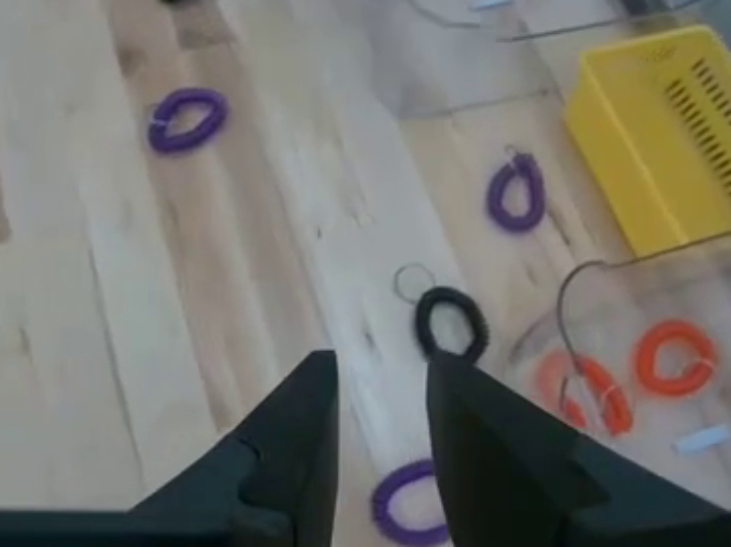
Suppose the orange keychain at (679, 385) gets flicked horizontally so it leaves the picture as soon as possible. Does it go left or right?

right

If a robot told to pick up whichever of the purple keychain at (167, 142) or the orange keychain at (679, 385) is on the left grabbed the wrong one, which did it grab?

the orange keychain

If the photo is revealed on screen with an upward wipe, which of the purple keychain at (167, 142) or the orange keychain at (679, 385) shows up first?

the orange keychain

